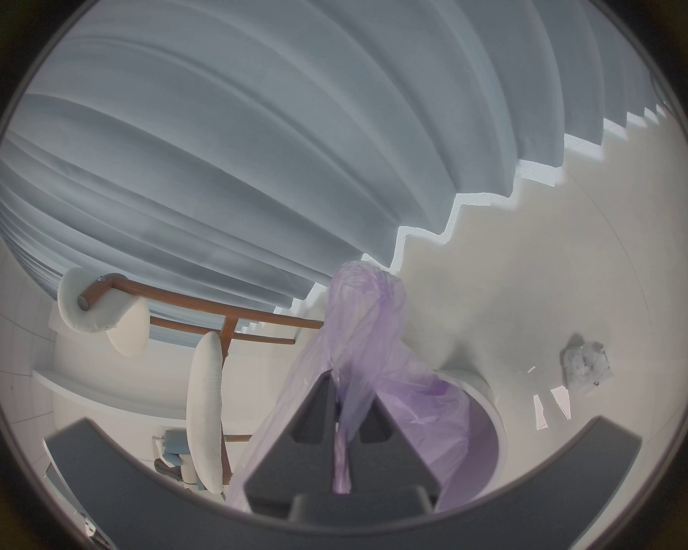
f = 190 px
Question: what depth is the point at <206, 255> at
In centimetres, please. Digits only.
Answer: 51.9

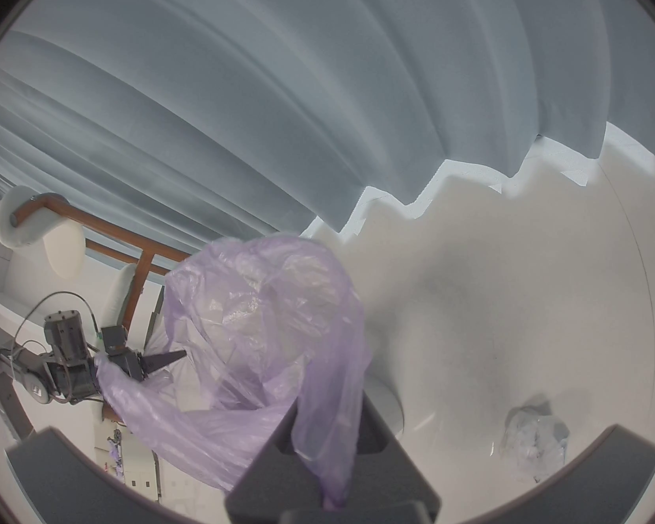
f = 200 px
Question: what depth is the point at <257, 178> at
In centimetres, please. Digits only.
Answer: 47.9

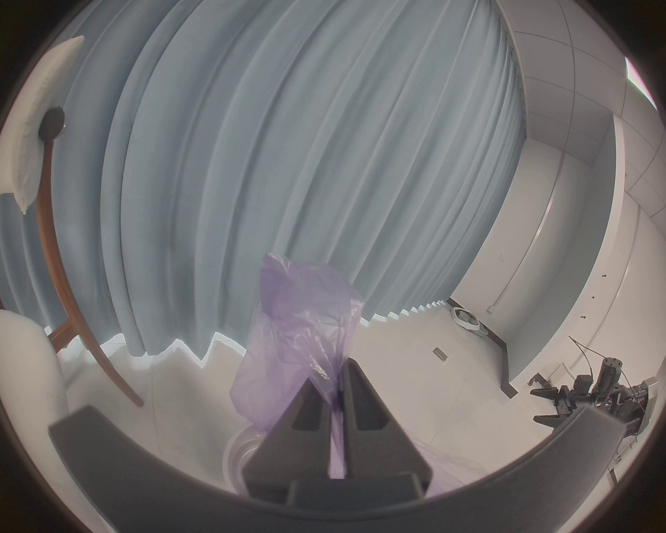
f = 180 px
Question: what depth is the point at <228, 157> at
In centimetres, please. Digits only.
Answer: 31.7

